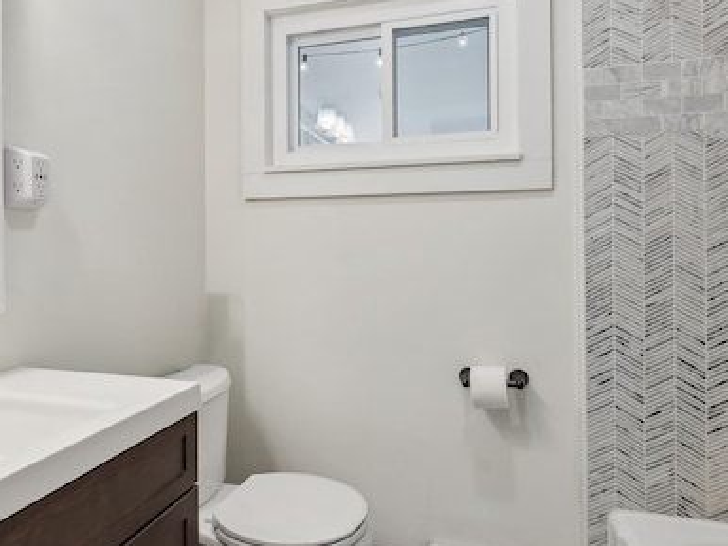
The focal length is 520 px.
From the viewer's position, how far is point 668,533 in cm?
142

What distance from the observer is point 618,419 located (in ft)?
5.19

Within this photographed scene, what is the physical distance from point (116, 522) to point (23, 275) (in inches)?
26.4

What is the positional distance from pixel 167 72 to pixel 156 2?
0.22 m

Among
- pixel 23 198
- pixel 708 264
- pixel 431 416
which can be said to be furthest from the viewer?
pixel 431 416

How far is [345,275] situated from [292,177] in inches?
16.0

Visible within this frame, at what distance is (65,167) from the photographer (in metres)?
1.33

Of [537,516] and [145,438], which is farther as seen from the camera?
[537,516]

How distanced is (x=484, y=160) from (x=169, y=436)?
1.22 m

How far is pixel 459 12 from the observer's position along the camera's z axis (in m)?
1.73

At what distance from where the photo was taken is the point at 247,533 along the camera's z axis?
4.39 ft

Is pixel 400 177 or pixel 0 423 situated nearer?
pixel 0 423

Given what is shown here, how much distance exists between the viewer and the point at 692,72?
1464 millimetres

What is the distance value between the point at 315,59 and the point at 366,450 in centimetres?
147

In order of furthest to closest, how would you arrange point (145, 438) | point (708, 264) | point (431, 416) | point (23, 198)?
point (431, 416)
point (708, 264)
point (23, 198)
point (145, 438)

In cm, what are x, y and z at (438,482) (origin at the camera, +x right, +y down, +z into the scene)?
(25, 70, 179)

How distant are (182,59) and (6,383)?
4.09ft

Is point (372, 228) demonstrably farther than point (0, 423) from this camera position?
Yes

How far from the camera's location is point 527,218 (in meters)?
1.67

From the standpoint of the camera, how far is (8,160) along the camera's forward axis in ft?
3.77

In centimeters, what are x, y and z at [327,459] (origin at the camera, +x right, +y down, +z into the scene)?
(-14, 66, 189)

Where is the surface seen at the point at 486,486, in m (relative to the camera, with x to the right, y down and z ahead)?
(0.40, 0.69, 1.75)

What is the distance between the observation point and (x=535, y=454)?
5.59 ft
